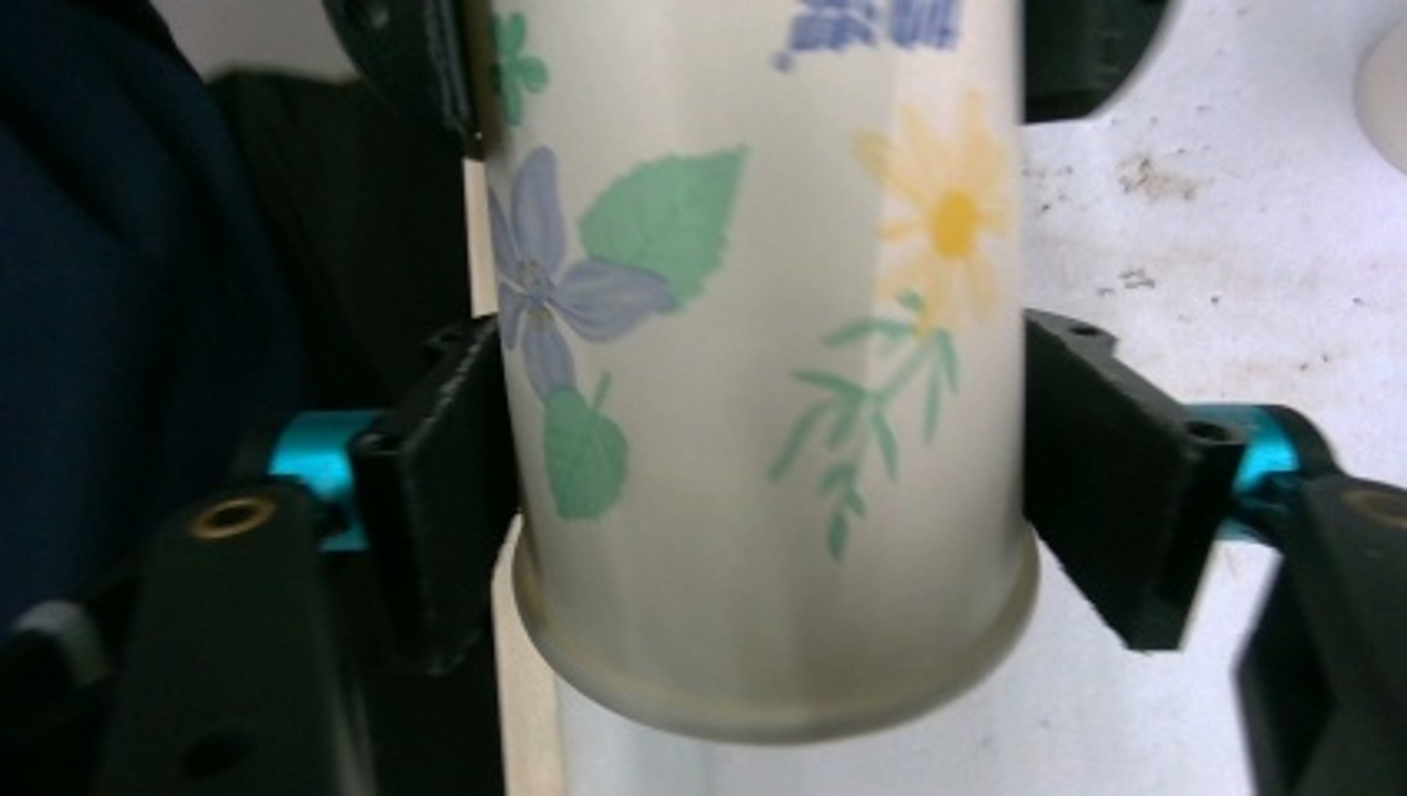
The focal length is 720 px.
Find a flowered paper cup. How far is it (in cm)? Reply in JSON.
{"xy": [754, 170], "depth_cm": 6.4}
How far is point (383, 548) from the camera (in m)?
0.076
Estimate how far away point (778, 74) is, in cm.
6.2
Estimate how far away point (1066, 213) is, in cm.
19.6
